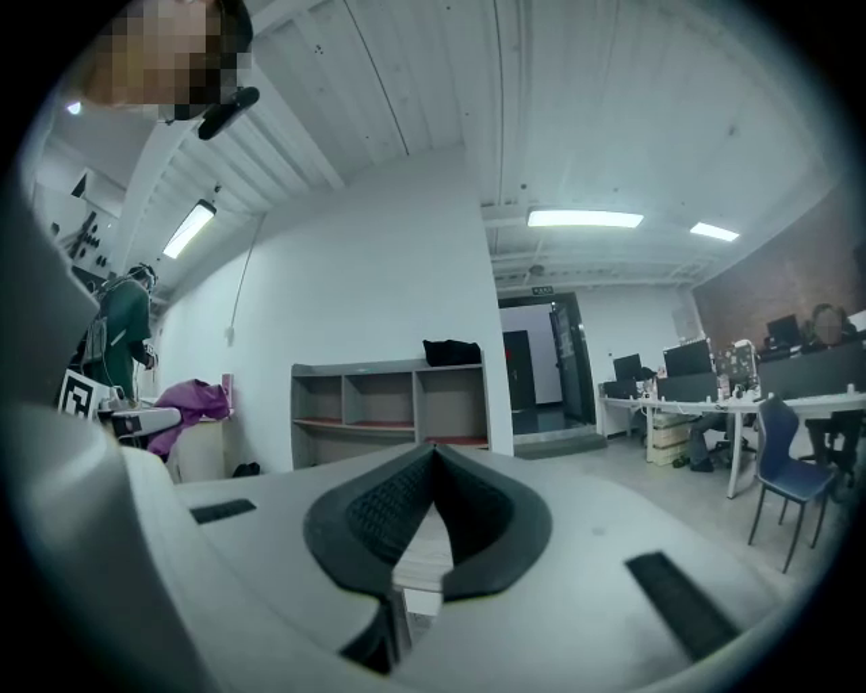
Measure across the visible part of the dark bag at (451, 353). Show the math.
Real span ~ 21.1 cm
Edges: (425, 353), (479, 353)
Span in the image = 479 - 425 = 54 px
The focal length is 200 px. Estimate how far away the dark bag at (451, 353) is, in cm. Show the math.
Distance = focal length * real span / span in the image = 200 * 21.1 / 54 = 78.1 cm
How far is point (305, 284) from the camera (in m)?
1.159
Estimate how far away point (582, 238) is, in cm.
216.0
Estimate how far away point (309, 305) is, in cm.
111.0
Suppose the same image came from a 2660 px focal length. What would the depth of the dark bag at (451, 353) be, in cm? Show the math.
Distance = focal length * real span / span in the image = 2660 * 21.1 / 54 = 1039.4 cm
